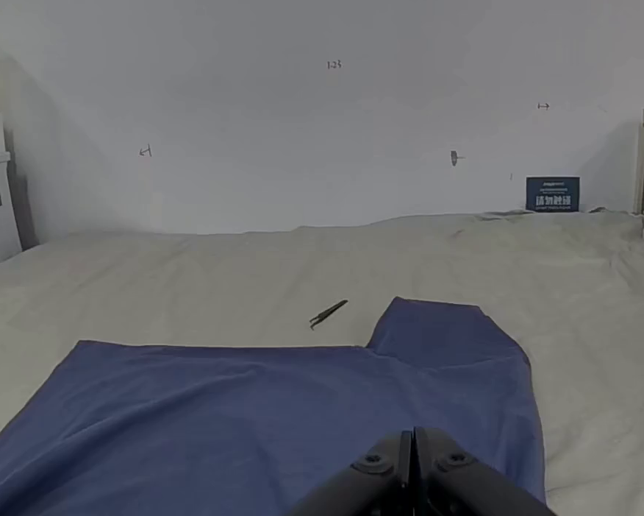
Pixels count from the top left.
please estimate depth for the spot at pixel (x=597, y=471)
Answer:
281 millimeters
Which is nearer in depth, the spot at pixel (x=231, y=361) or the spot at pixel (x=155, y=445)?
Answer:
The spot at pixel (x=155, y=445)
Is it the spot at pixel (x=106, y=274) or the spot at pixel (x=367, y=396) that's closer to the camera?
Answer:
The spot at pixel (x=367, y=396)
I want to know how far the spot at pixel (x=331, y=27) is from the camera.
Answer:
1087 millimeters
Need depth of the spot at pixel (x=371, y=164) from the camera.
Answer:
1188 millimeters
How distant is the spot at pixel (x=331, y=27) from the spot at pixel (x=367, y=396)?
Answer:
1036 millimeters
